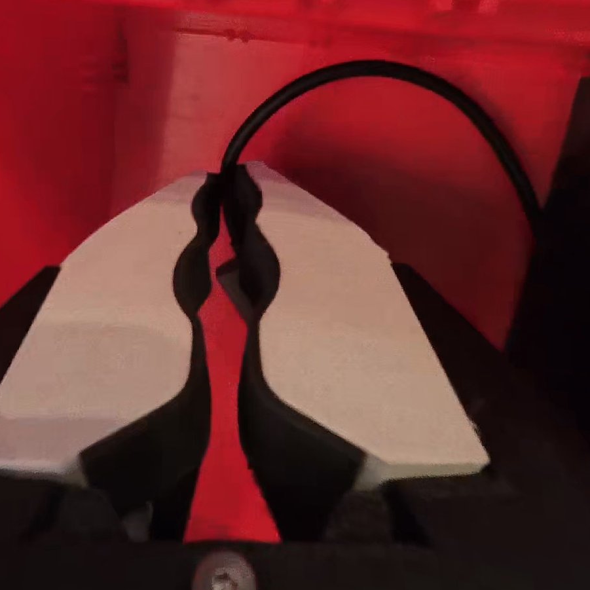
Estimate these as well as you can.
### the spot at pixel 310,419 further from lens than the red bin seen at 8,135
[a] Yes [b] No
b

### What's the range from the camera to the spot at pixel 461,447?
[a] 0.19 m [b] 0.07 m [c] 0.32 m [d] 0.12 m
b

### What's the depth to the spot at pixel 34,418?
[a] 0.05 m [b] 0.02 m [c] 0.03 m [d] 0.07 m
d

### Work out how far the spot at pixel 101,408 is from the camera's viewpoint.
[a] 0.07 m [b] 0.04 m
a

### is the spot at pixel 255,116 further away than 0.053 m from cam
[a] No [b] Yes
b

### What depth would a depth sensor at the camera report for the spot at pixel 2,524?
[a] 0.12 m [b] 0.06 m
b

